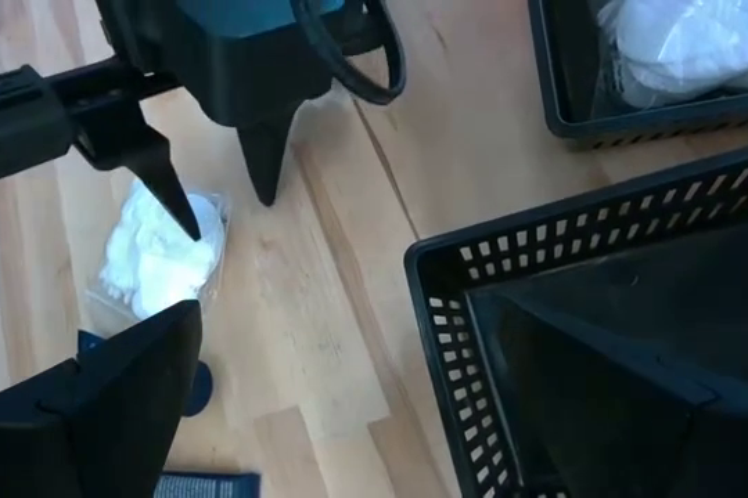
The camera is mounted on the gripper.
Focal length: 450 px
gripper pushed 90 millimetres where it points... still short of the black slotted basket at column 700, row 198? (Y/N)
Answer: N
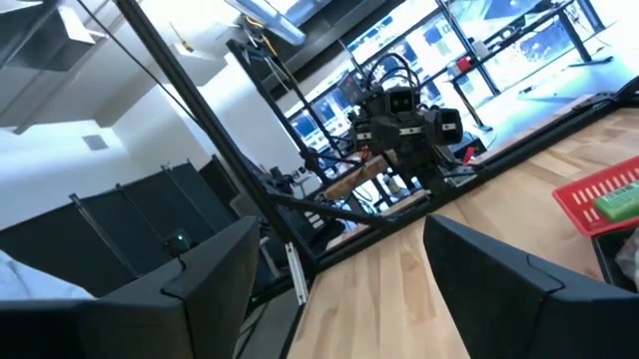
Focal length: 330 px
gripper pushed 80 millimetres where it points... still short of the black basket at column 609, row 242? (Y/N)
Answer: Y
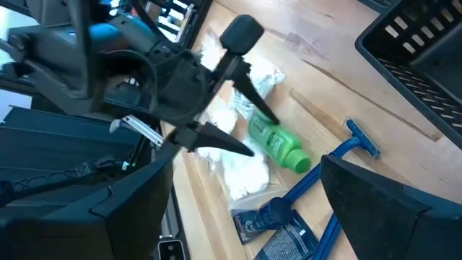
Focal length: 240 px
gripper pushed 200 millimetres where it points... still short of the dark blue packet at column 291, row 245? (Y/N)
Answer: N
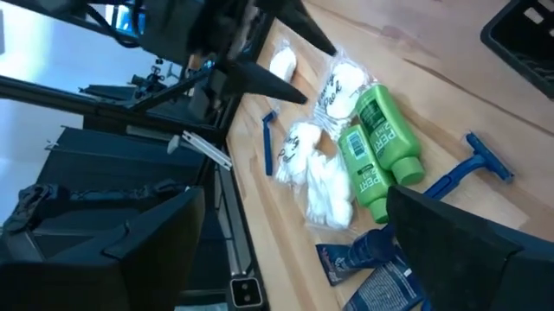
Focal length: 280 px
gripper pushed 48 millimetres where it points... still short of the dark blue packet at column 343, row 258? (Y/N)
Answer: Y
